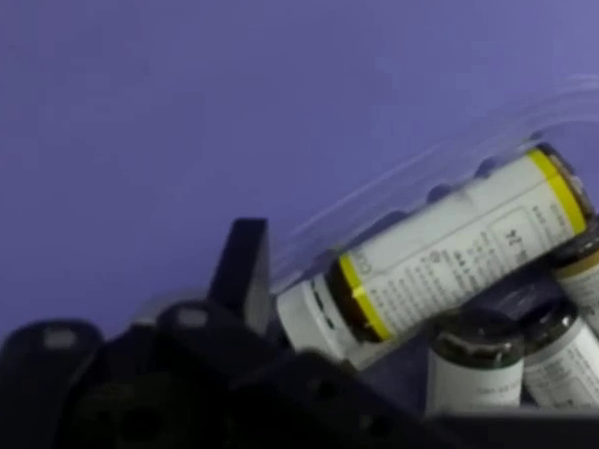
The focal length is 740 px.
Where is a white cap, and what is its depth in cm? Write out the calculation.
Position in the image: (315, 328)
Endpoints: (288, 339), (339, 311)
Size in the image = √((339 - 288)² + (339 - 311)²) = 58 px
Real size ≈ 1.5 cm
Distance from the camera = focal length · real size / size in the image = 740 · 1.5 / 58 = 19.1 cm
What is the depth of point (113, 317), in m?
0.228
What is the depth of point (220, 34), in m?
0.226
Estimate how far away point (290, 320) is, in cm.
18.1
